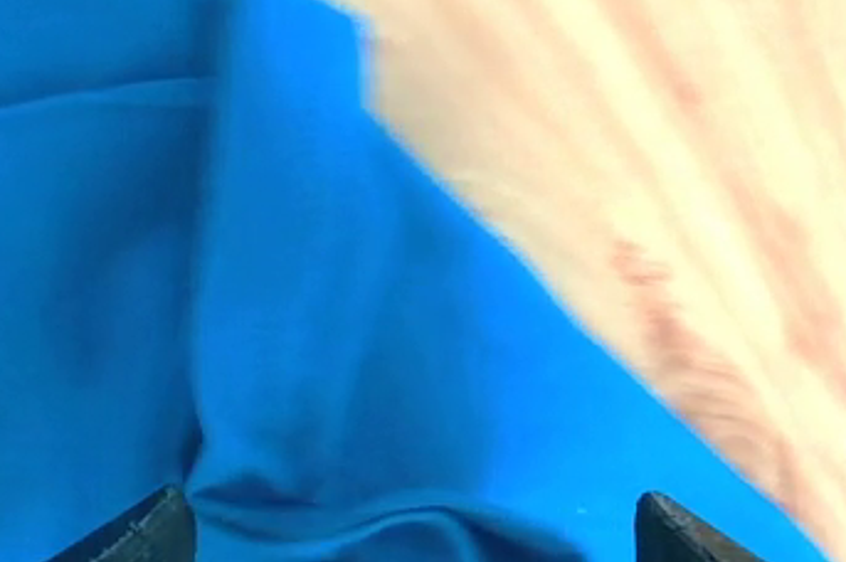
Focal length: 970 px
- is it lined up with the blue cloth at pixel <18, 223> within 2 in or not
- Nope.
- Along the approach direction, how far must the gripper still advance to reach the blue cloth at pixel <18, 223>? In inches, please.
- 1.3 in.
